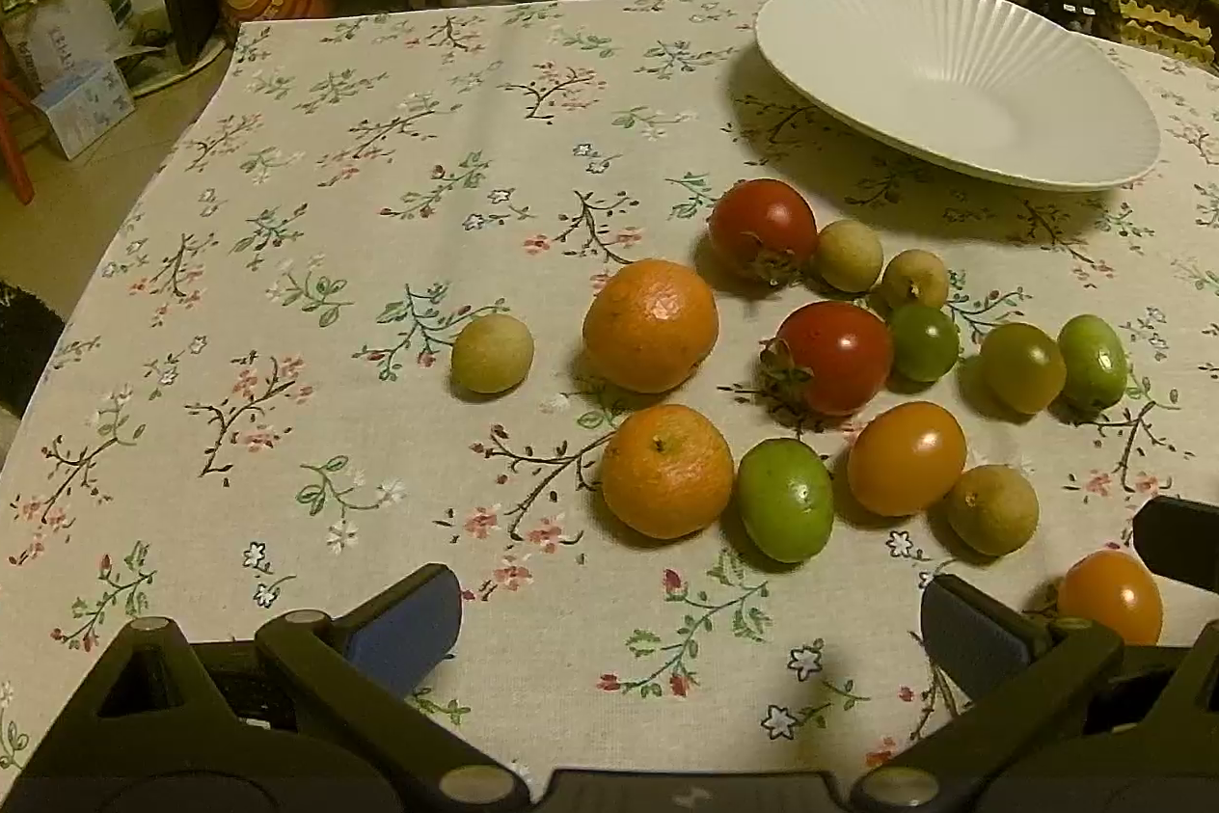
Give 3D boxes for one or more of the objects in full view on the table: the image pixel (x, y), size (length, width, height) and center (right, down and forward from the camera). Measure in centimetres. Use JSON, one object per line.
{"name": "green cherry tomato", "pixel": [784, 494], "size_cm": [3.1, 2.5, 2.2], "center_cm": [4.8, 2.8, 19.5]}
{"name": "orange cherry tomato", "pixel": [910, 455], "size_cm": [3.4, 2.7, 2.5], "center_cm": [8.5, 1.8, 19.7]}
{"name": "red tomato", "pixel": [826, 358], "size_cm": [3.8, 2.9, 2.7], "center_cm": [6.8, -1.2, 21.8]}
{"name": "green cherry tomato", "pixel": [1095, 358], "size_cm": [3.0, 2.4, 2.5], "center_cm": [16.5, -1.3, 21.1]}
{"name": "green cherry tomato", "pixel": [1022, 365], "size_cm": [3.1, 2.2, 2.4], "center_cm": [13.6, -1.1, 21.3]}
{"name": "green cherry tomato", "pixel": [926, 339], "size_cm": [2.3, 2.2, 2.0], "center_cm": [10.4, -2.0, 22.5]}
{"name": "red tomato", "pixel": [766, 230], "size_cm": [3.4, 3.2, 3.0], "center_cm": [5.5, -6.0, 25.0]}

